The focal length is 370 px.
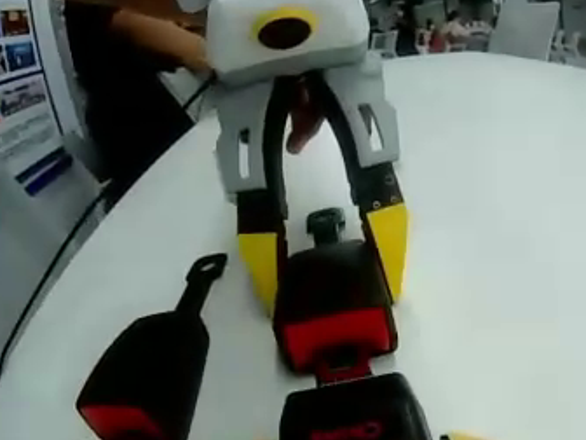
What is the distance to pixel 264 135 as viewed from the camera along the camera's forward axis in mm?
186

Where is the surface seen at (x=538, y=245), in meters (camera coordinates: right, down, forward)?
(0.146, 0.010, 0.186)

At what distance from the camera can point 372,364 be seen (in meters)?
0.150

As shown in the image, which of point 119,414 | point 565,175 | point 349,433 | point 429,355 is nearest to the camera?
point 349,433

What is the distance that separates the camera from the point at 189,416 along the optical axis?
0.455 feet

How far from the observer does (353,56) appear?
16.3 centimetres

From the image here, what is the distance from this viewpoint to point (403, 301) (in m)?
0.183

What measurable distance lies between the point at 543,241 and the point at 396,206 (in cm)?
10.2

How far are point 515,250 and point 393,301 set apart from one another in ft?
0.279

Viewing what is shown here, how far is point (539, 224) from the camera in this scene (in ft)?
0.667

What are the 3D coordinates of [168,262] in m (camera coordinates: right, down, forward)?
(-0.105, 0.032, 0.295)

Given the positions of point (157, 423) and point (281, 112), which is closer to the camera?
point (157, 423)

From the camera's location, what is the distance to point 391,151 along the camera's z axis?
0.179 meters

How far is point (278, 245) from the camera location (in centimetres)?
18.2

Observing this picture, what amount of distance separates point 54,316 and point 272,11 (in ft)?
0.964

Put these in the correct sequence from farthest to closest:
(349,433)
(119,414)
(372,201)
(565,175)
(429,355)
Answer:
(565,175), (372,201), (429,355), (119,414), (349,433)

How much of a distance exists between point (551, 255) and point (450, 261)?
6.3 centimetres

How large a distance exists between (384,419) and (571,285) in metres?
0.134

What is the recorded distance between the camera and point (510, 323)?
148 mm

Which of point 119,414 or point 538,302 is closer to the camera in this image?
point 119,414

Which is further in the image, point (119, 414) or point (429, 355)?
point (429, 355)

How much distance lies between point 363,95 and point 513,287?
0.127 meters

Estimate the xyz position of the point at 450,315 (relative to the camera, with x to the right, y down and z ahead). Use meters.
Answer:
(0.078, 0.046, 0.165)
